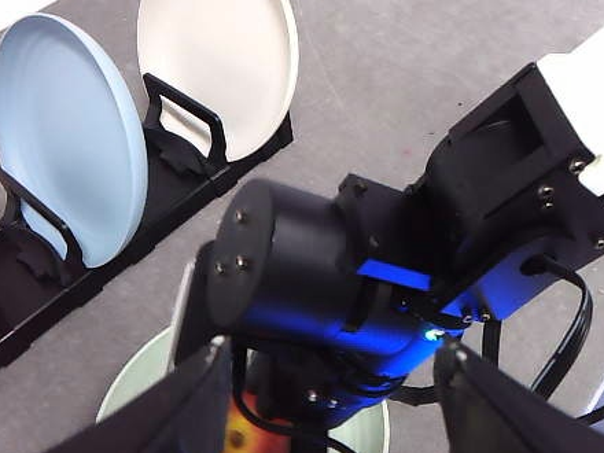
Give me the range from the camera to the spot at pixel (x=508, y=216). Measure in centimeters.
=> about 22 cm
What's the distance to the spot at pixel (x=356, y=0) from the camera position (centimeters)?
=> about 77 cm
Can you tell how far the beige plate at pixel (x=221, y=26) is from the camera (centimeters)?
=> about 58 cm
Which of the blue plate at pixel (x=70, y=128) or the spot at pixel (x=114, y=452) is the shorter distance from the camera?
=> the spot at pixel (x=114, y=452)
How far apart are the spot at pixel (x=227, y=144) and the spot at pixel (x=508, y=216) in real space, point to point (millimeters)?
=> about 386 mm
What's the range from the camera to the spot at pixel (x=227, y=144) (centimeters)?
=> about 58 cm
